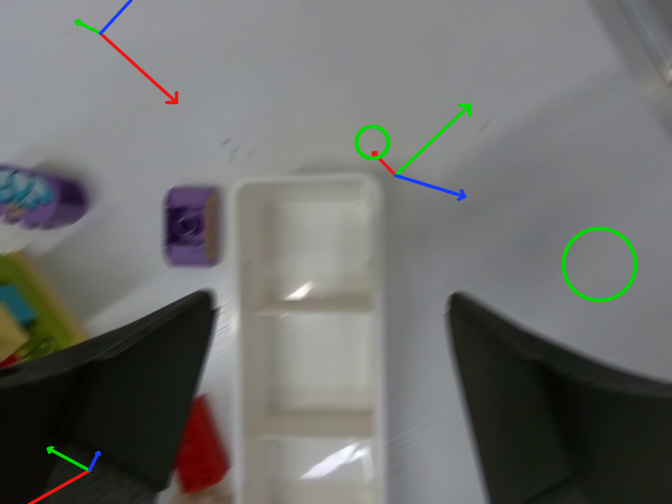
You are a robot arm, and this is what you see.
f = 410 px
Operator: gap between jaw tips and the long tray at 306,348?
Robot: About 18.2 centimetres
